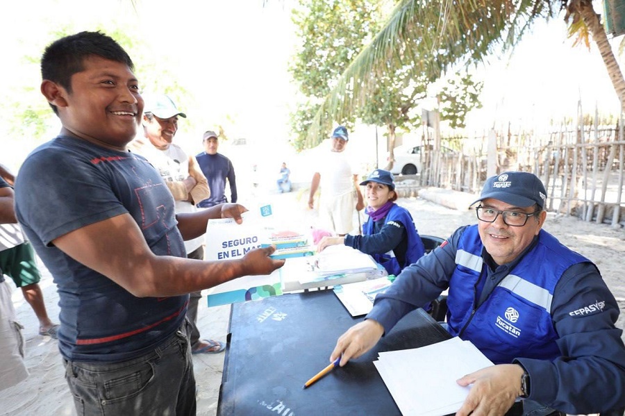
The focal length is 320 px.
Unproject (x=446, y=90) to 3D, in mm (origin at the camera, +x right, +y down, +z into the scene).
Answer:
(3933, -3453, 9531)

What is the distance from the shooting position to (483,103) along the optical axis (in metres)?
9.62

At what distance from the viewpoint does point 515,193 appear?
59.7 inches

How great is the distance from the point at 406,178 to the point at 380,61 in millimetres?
8526

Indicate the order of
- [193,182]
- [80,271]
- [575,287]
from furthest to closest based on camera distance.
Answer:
[193,182]
[575,287]
[80,271]

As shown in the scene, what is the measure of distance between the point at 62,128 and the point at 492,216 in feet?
6.12

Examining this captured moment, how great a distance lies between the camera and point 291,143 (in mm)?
10750

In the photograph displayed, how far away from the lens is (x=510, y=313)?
4.79 ft

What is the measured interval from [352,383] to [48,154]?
1.24 meters

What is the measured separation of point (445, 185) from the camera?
11.2 meters

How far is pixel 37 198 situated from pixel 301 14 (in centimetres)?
921

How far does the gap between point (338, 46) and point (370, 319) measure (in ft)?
28.0

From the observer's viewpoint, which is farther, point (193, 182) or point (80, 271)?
point (193, 182)

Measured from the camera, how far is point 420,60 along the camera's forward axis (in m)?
5.39

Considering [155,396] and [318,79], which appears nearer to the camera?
[155,396]

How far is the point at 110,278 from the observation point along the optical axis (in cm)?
100

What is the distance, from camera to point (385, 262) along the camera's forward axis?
288 centimetres

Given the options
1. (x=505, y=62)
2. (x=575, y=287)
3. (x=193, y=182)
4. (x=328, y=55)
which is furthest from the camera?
(x=328, y=55)

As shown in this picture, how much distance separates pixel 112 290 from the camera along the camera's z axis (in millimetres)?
1115

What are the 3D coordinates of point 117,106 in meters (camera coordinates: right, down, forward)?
(-0.72, -0.38, 1.20)

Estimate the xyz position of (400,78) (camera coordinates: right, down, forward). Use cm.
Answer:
(233, -343, 860)

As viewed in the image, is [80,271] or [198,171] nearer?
[80,271]

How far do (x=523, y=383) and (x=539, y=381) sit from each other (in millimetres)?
56
